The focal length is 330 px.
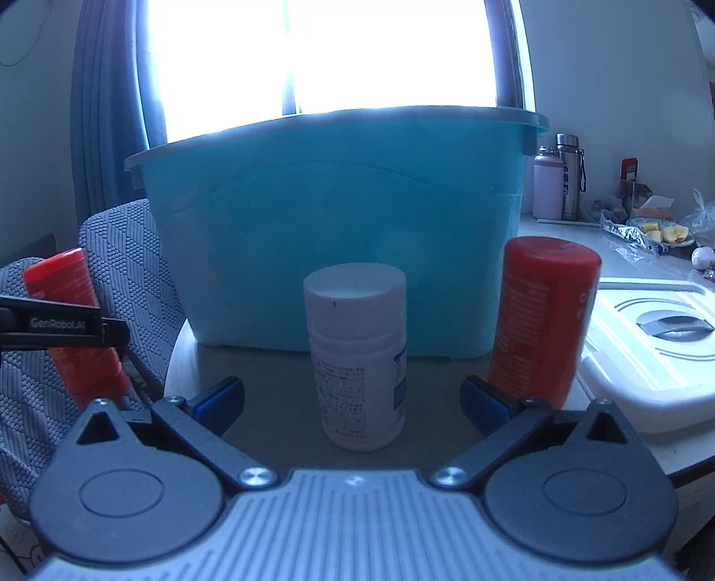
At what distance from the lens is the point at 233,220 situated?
0.209 meters

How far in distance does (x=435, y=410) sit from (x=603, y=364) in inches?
5.04

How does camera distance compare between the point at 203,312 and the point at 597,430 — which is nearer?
the point at 597,430

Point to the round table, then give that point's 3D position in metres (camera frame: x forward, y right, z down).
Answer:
(276, 379), at (0.230, -0.057, 0.056)

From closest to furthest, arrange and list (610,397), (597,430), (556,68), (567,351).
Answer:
(597,430)
(567,351)
(610,397)
(556,68)

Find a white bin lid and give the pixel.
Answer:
(649,340)

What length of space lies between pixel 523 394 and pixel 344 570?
14.0 centimetres

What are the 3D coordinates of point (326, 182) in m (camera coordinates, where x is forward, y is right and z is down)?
(0.186, -0.018, -0.069)

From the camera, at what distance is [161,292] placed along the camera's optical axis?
724mm

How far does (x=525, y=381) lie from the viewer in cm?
14.3

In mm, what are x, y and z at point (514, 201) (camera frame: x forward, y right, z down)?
(182, 96, -60)

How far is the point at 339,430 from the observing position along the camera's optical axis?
0.163m

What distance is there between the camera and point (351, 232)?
0.200 metres

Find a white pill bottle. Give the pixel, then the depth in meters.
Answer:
(358, 365), 0.143 meters

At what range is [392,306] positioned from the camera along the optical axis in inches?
5.43

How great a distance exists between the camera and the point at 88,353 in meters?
0.155

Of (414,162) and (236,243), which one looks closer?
(414,162)

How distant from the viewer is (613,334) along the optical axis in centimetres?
22.3

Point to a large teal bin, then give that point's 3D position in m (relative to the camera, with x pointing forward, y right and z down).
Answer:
(339,228), at (0.200, -0.010, -0.044)

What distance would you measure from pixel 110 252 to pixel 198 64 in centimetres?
80.4

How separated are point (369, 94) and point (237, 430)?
3.398 feet
